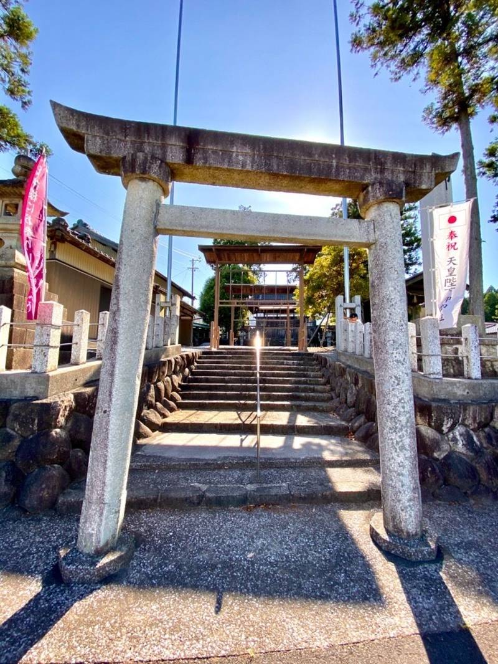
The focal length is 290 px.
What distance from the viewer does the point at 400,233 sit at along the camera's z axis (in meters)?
2.81

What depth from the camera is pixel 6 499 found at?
297 cm

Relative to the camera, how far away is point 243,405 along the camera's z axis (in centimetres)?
611

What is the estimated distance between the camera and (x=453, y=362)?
14.7 feet

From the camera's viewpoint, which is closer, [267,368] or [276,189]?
[276,189]

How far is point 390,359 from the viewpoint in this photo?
2586mm

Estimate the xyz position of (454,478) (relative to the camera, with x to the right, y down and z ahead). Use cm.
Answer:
(245, 174, 343)

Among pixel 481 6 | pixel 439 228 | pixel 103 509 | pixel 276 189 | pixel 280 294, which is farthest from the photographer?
pixel 280 294

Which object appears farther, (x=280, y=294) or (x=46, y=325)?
(x=280, y=294)

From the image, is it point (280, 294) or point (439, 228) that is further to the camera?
point (280, 294)

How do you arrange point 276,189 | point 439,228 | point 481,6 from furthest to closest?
point 481,6, point 439,228, point 276,189

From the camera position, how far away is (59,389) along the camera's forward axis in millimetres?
3498

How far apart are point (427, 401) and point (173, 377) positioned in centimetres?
494

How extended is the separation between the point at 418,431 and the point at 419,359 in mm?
2153

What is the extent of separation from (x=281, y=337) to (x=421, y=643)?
18.0m

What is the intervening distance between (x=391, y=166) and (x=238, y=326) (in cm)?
1822

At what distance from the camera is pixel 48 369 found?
11.1 feet

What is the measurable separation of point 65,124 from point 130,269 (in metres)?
1.39

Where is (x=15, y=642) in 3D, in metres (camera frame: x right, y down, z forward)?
(-1.35, 1.79, 1.67)

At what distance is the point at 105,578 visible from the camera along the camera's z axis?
7.03 ft

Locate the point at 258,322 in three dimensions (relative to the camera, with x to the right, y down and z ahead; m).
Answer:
(0.61, -0.57, 18.23)

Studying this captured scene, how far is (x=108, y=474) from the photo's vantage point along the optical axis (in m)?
2.26

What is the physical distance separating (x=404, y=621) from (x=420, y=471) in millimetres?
1963
